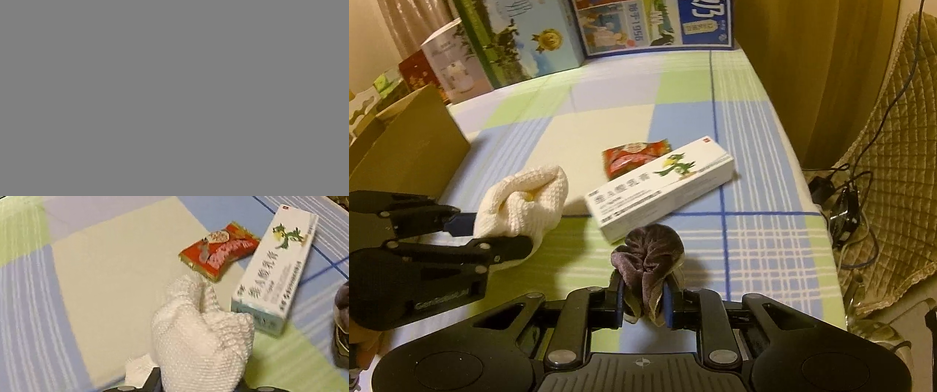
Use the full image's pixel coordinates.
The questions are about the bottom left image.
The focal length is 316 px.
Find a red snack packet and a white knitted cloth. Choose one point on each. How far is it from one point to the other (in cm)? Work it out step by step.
Red snack packet: pixel (218, 251), depth ≈ 25.3 cm
White knitted cloth: pixel (203, 352), depth ≈ 12.7 cm
Gap in the image plane ≈ 6.2 cm
Depth gap = 25.3 - 12.7 = 12.6 cm
Distance = √(gap in the image plane² + depth gap²) = √(6.2² + 12.6²) = 14.0 cm
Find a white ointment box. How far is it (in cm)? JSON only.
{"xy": [274, 270], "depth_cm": 22.5}
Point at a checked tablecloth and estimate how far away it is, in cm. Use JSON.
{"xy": [104, 251], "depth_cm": 28.3}
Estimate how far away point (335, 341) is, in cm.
21.1
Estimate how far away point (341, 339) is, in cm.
18.8
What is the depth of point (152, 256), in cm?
27.8
